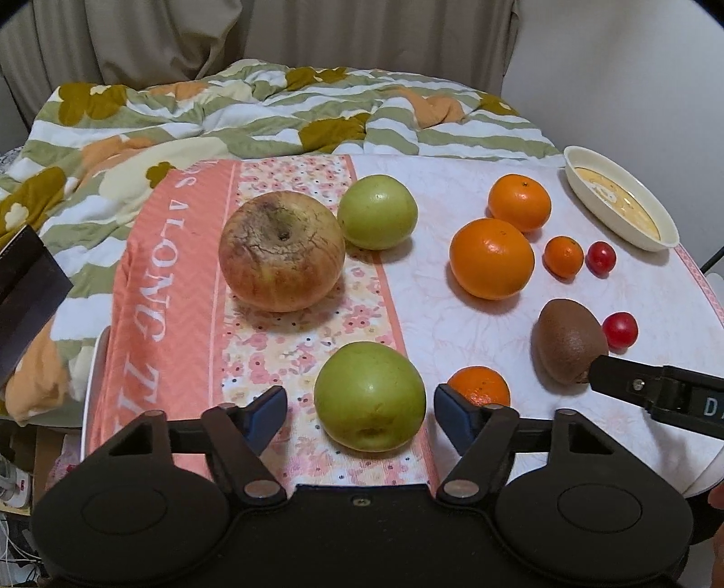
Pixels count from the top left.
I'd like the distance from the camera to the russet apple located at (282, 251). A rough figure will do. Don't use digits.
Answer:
Sixteen centimetres.
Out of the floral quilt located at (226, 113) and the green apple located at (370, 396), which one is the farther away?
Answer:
The floral quilt.
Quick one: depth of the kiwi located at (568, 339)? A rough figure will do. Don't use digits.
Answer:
Eighteen centimetres.
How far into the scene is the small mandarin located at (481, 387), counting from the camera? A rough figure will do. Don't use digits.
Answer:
Sixteen centimetres.
